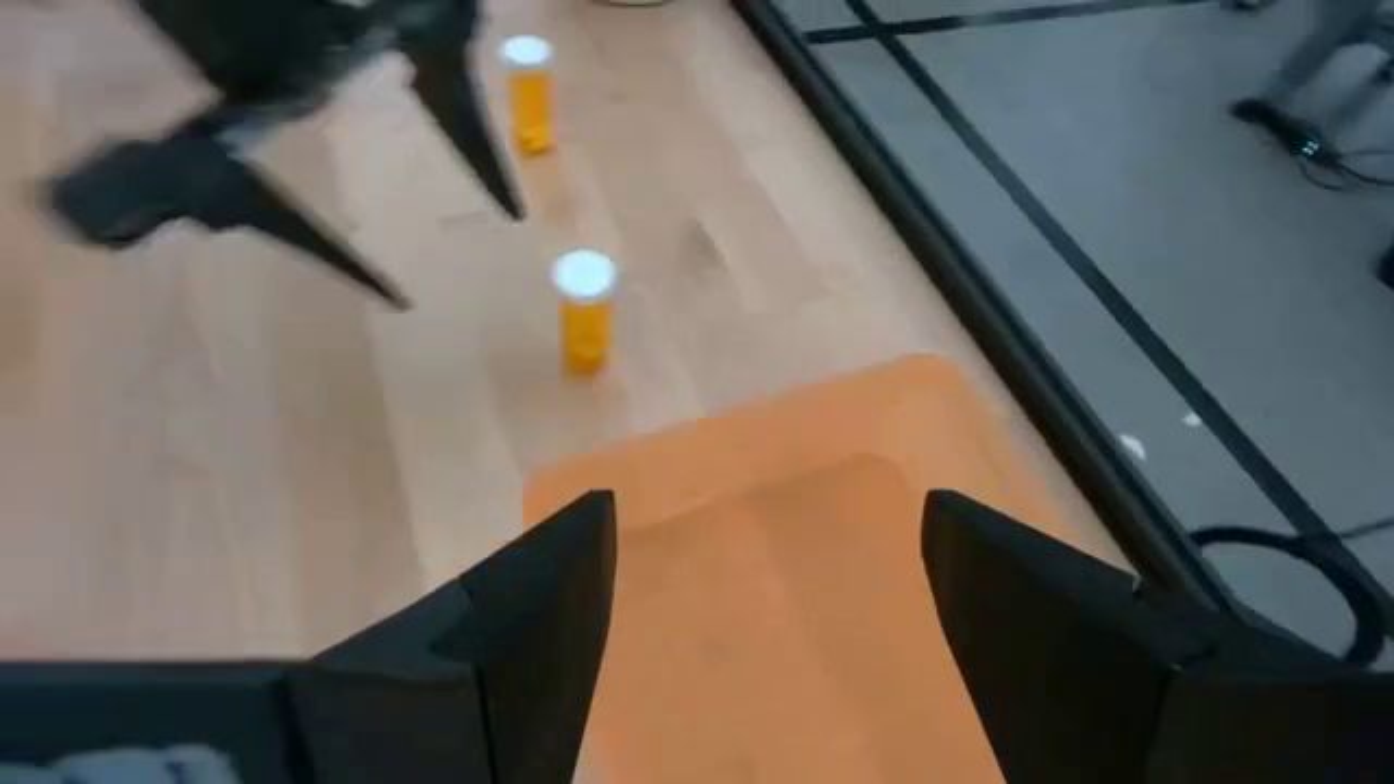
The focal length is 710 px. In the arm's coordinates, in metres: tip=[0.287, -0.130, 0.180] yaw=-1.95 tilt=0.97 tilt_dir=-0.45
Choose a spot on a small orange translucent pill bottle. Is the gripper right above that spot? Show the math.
Small orange translucent pill bottle: at (582, 271)
Going straight down, the gripper lands at: (677, 729)
Offset right in the image ≈ -0.048 m
Offset up in the image ≈ 0.167 m
Image right, in the arm's axes = (cos(yaw), sin(yaw)) = (cos(-1.95), sin(-1.95)) = (-0.370, -0.929)
Image up, in the arm's axes = (-sin(yaw), cos(yaw)) = (0.929, -0.370)
Move = offset right * image right + offset up * image up = -0.048 * (-0.370, -0.929) + 0.167 * (0.929, -0.370) = (0.173, -0.017) m
New position = tip + move = (0.287, -0.130) + (0.173, -0.017) = (0.460, -0.147) m
Length of the move = sqrt(0.173^2 + (-0.017)^2) = 0.174 m
Lined up (within 0.02 m)? 0.174 >= 0.02, so no
